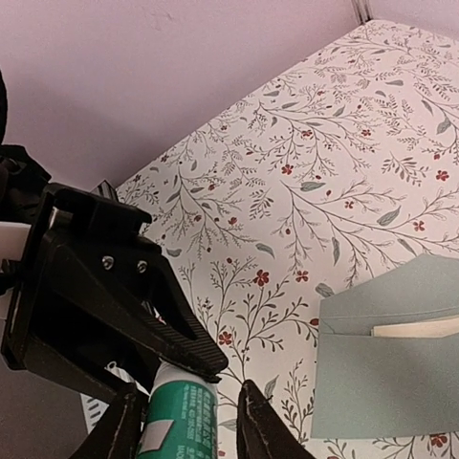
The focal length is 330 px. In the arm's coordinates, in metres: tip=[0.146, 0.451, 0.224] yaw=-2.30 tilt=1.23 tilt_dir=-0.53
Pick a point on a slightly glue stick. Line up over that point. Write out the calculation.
Slightly glue stick: pixel (180, 430)
Going straight down, the gripper lands at: (186, 393)
Offset right in the image ≈ 0.005 m
Offset up in the image ≈ -0.014 m
Image right, in the arm's axes = (cos(yaw), sin(yaw)) = (cos(-2.30), sin(-2.30)) = (-0.666, -0.746)
Image up, in the arm's axes = (-sin(yaw), cos(yaw)) = (0.746, -0.666)
Move = offset right * image right + offset up * image up = 0.005 * (-0.666, -0.746) + (-0.014) * (0.746, -0.666) = (-0.014, 0.006) m
New position = tip + move = (0.146, 0.451) + (-0.014, 0.006) = (0.132, 0.457) m
Length of the move = sqrt((-0.014)^2 + 0.006^2) = 0.015 m
Lined up already (within 0.02 m)? 0.015 < 0.02, so yes
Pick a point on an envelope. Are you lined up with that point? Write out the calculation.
Envelope: pixel (380, 386)
Going straight down, the gripper lands at: (186, 393)
Offset right in the image ≈ 0.069 m
Offset up in the image ≈ 0.022 m
Image right, in the arm's axes = (cos(yaw), sin(yaw)) = (cos(-2.30), sin(-2.30)) = (-0.666, -0.746)
Image up, in the arm's axes = (-sin(yaw), cos(yaw)) = (0.746, -0.666)
Move = offset right * image right + offset up * image up = 0.069 * (-0.666, -0.746) + 0.022 * (0.746, -0.666) = (-0.030, -0.066) m
New position = tip + move = (0.146, 0.451) + (-0.030, -0.066) = (0.116, 0.385) m
Length of the move = sqrt((-0.030)^2 + (-0.066)^2) = 0.072 m
Lined up (within 0.02 m)? 0.072 >= 0.02, so no
